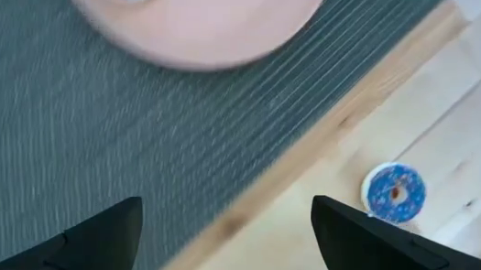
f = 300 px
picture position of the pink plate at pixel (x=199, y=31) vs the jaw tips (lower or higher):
higher
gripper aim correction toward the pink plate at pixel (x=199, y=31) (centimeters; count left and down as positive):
1.3, -7.0
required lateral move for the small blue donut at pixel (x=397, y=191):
right
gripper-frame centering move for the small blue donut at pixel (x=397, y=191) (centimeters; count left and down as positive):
-14.6, 5.0
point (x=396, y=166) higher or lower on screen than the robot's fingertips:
higher
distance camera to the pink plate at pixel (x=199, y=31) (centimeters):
21.9
